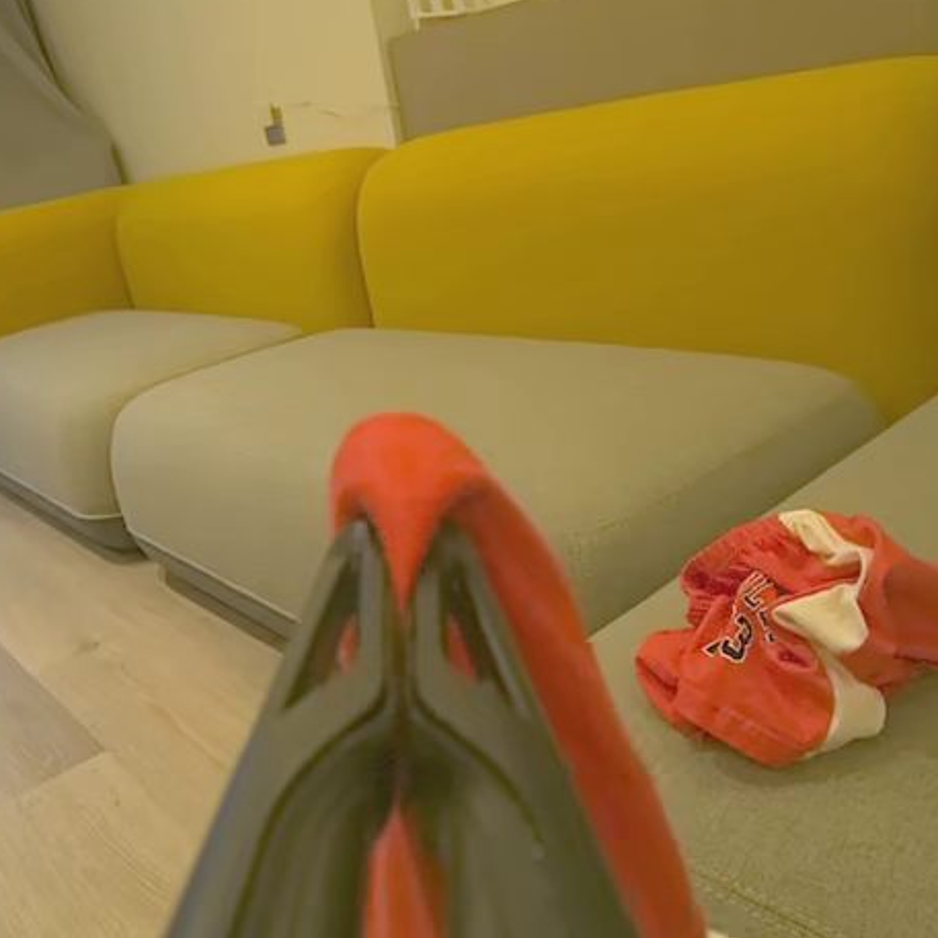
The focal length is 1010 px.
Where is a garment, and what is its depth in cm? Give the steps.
Pixel: (830, 612)
Edges: (747, 754), (873, 523)
Span in pixels = sqrt((873 - 747)^2 + (754 - 523)^2) = 263 px
True span: about 14.0 cm
Distance from the camera = focal length * true span / span in pixels = 1010 * 14.0 / 263 = 53.8 cm
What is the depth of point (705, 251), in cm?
136.0
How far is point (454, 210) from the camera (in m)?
1.763
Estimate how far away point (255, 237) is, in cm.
232.5
